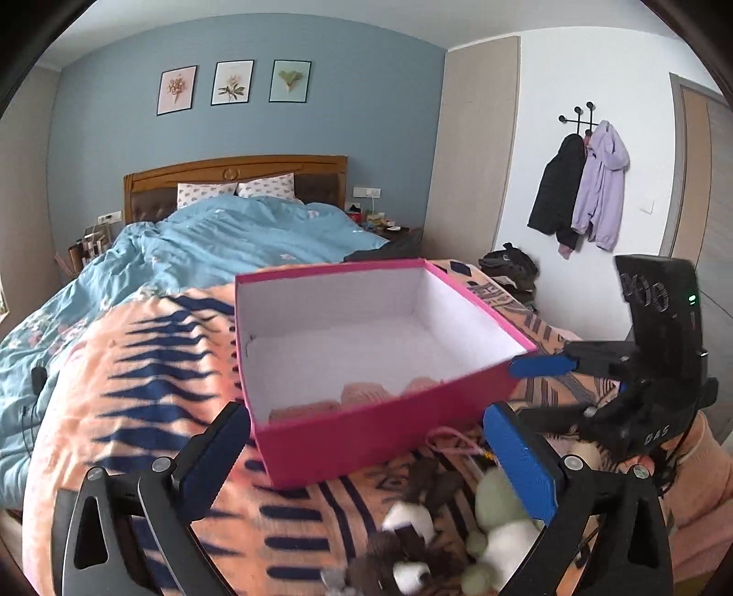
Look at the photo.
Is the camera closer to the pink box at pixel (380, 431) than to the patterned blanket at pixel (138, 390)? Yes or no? Yes.
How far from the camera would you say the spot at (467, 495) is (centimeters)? Looks like 22.8 cm.
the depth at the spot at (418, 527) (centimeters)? 16.4 cm or so.
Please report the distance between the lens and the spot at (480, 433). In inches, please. Somewhere near 11.6 in.
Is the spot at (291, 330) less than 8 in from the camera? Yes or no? No.
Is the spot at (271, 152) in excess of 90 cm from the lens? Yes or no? Yes.
